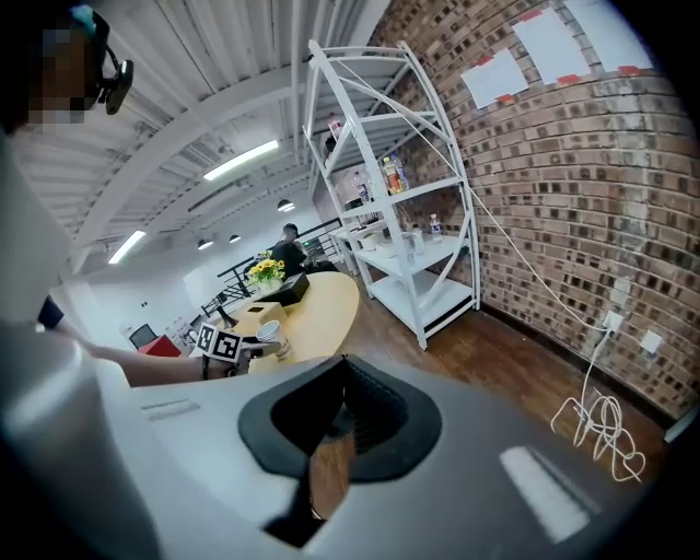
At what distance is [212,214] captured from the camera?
3418mm

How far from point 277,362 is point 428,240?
123.1 cm

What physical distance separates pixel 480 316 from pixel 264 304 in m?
1.421

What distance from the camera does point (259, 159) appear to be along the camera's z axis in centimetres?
261.2

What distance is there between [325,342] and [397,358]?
85.0 cm

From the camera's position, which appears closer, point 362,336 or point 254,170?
point 362,336

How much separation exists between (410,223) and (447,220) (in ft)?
1.600

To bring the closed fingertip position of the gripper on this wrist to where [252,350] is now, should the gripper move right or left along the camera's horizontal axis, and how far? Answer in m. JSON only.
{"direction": "left", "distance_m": 0.226}

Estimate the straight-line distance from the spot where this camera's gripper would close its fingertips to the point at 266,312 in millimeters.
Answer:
566

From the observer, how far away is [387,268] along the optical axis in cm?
102.6

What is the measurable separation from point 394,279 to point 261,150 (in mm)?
2422

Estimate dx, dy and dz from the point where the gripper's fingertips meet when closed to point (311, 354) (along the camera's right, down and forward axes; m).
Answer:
(-0.095, 0.150, 0.301)

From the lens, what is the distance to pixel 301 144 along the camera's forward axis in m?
2.570

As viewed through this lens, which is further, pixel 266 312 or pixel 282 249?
pixel 282 249

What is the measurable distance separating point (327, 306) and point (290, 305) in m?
0.231

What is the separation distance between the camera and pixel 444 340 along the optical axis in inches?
40.61

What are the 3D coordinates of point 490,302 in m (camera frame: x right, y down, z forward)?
(1.008, 0.177, 0.975)

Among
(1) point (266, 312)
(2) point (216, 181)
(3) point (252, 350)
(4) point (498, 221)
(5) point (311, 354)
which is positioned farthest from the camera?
(2) point (216, 181)

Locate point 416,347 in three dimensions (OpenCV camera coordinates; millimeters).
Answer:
(475, 498, 1091)

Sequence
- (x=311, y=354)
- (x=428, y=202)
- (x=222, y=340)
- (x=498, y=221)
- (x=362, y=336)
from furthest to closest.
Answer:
(x=362, y=336) → (x=428, y=202) → (x=498, y=221) → (x=311, y=354) → (x=222, y=340)

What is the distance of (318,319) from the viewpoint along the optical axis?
1.820 ft

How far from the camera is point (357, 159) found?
1.219m

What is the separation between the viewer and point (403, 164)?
1211mm

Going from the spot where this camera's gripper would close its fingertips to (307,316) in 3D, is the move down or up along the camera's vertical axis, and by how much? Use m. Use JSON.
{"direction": "down", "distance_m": 0.093}

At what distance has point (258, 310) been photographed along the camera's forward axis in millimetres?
649

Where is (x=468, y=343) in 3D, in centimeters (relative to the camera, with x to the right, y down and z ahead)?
(78.3, 43.7, 91.5)

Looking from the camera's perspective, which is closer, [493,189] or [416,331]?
[493,189]
